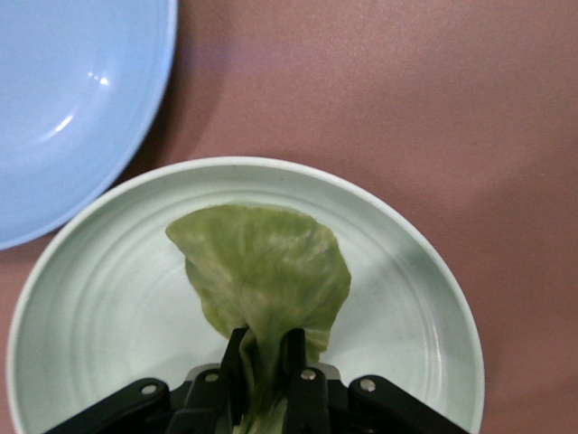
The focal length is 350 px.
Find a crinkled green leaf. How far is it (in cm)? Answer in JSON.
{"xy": [262, 266], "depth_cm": 13.7}
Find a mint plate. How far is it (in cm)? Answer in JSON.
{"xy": [406, 299], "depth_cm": 15.2}
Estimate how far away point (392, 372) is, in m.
0.16
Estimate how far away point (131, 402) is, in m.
0.10
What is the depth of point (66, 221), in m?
0.14
